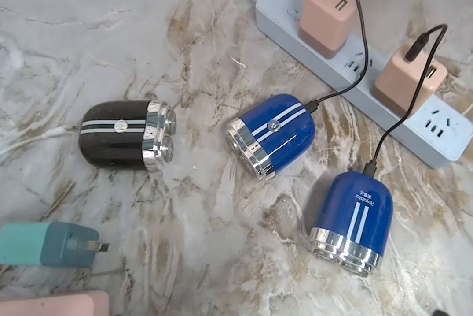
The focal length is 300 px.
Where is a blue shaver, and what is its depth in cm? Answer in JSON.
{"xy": [270, 133], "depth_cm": 23.5}
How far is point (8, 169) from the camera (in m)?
0.24
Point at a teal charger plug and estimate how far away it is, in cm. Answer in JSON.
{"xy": [26, 243], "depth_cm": 19.0}
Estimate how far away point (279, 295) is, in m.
0.23
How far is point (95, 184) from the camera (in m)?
0.25
